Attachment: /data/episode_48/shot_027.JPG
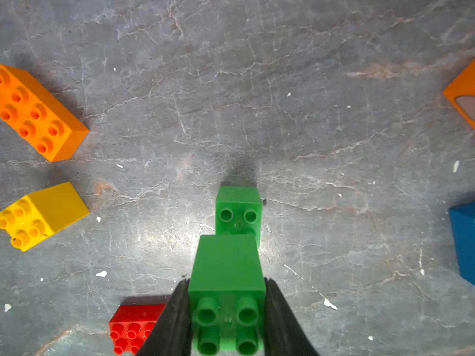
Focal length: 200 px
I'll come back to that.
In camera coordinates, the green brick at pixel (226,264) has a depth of 0.094 metres.
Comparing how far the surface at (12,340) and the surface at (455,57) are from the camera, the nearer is the surface at (455,57).
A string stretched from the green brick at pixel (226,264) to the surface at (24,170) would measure 0.202 metres.
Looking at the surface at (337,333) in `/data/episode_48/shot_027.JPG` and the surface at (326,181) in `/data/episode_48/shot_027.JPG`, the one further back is the surface at (337,333) in `/data/episode_48/shot_027.JPG`.
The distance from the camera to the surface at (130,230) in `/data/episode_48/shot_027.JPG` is 0.178 metres.
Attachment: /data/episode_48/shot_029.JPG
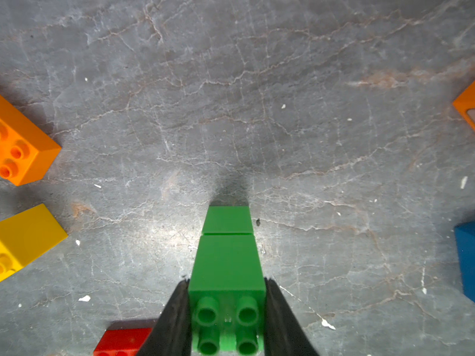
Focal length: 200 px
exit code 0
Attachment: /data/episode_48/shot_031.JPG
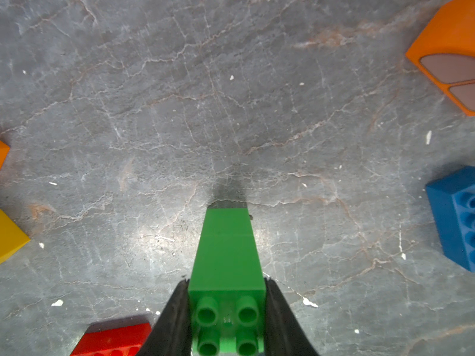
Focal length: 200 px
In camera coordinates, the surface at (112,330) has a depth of 0.174 metres.
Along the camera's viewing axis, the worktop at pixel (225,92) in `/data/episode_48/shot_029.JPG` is 0.136 metres out.
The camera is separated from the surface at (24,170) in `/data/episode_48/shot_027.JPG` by 0.167 metres.
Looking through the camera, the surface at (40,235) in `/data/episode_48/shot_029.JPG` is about 0.140 metres away.
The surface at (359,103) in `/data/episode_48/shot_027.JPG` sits 0.157 metres from the camera.
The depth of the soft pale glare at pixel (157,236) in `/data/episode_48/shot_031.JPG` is 0.156 metres.
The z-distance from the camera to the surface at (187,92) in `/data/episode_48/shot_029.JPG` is 0.135 metres.
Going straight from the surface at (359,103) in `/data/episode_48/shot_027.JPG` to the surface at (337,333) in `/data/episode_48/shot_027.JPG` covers 0.200 metres.
